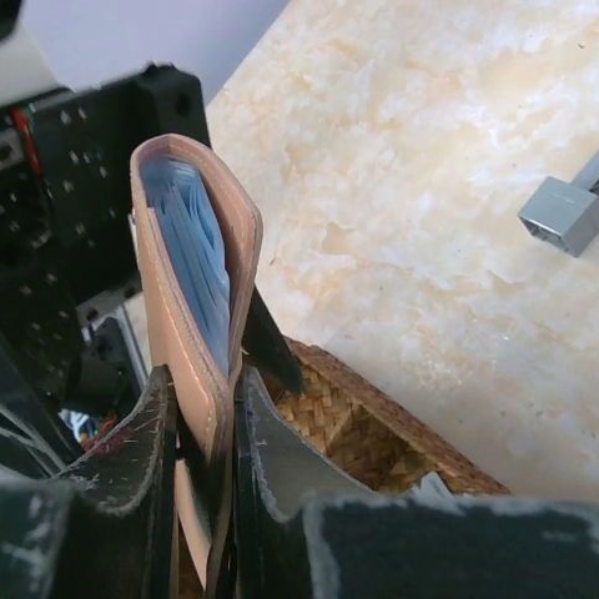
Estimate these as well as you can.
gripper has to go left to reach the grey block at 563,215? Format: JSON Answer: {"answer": false}
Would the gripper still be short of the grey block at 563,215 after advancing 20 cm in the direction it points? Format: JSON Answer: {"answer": false}
